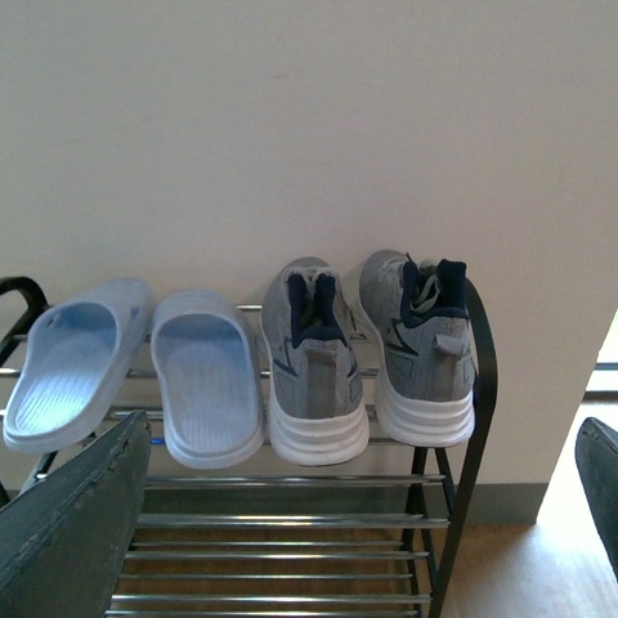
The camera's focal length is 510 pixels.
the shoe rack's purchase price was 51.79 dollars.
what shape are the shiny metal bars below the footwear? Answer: they're long, straight, thin rods.
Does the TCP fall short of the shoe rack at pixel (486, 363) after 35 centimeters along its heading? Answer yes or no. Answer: No.
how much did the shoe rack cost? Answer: 51.79 dollars
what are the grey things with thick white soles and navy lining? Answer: they're a pair of sneakers.
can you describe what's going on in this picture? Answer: a metal rack with dark side frames stands against a plain pale wall, with a pair of light slip-ons and a pair of grey sneakers resting side by side on top. the lower bars look empty, and dark gripper fingers poke in from the left and right edges.
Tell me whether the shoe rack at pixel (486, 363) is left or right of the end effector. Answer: Right.
